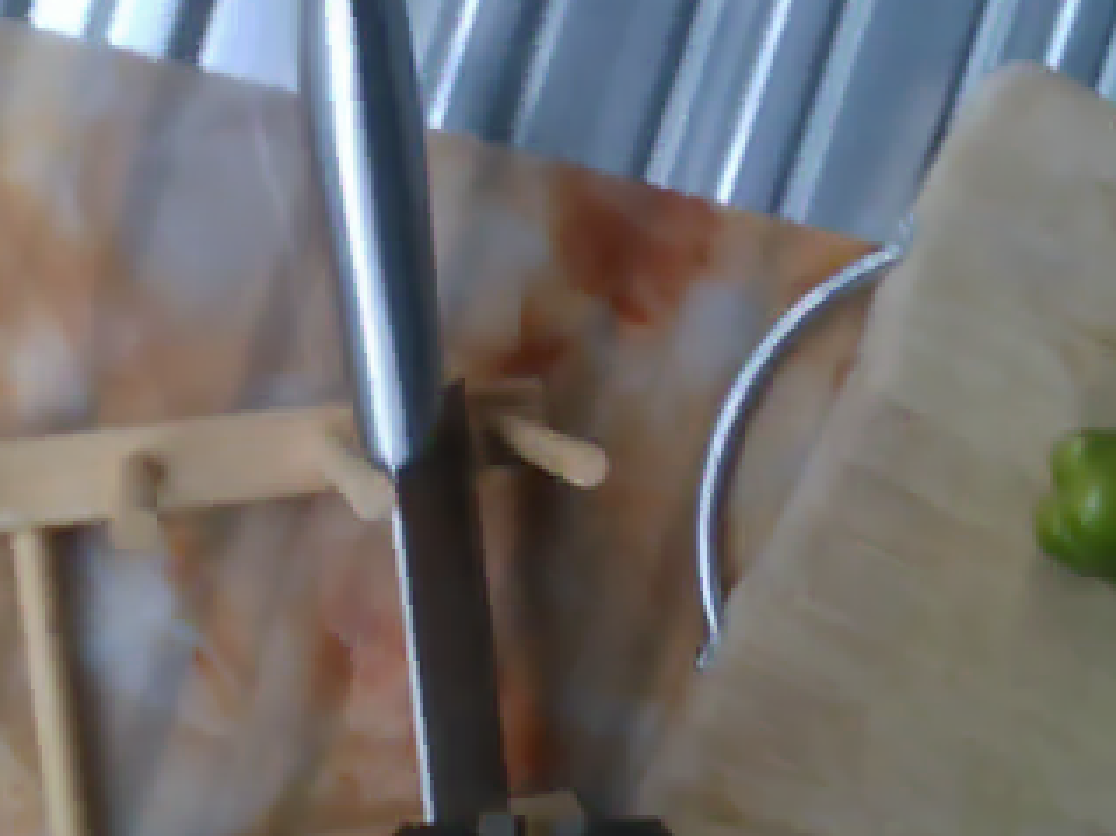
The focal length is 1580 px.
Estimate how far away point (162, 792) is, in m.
0.395
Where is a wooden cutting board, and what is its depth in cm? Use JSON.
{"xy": [956, 743], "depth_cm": 42.8}
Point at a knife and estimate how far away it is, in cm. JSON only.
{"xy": [358, 68], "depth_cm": 30.2}
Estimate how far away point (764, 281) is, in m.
0.421
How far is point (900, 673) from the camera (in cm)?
42.2
